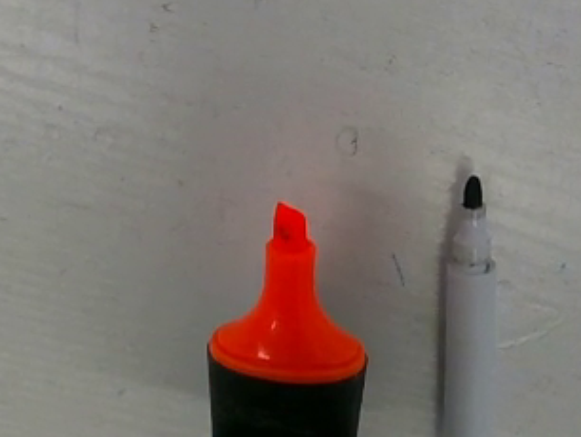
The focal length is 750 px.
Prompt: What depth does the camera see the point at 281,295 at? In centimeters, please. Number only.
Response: 11.7

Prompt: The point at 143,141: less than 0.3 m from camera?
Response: Yes.

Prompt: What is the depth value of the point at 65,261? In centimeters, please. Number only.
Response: 15.0

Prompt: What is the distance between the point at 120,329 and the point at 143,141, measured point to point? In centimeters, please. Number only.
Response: 4.2

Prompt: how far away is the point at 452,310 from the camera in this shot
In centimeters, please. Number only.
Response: 14.8

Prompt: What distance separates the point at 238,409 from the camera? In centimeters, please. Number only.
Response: 12.0

